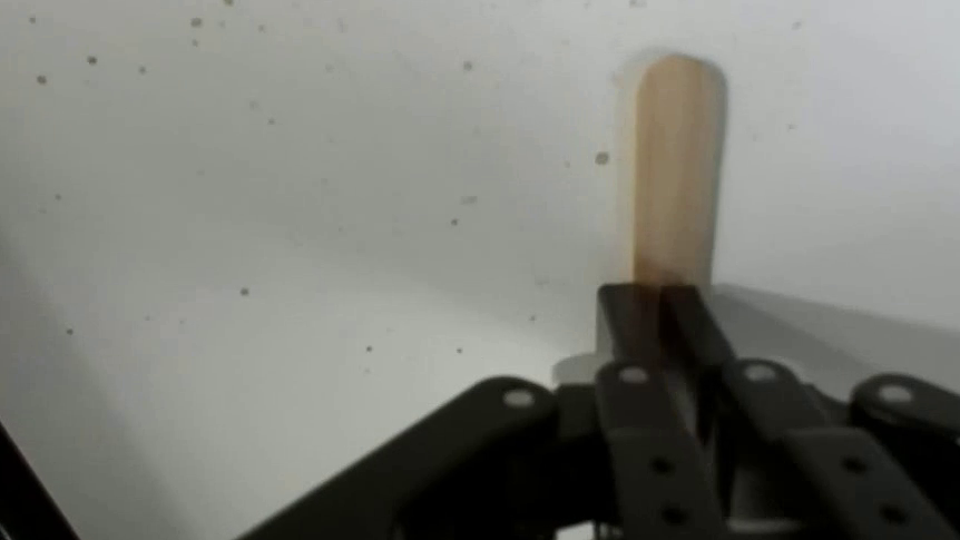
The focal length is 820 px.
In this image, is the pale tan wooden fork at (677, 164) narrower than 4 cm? Yep
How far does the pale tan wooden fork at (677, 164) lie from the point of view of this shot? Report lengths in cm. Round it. 16 cm
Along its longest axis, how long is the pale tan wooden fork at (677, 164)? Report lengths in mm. 46 mm
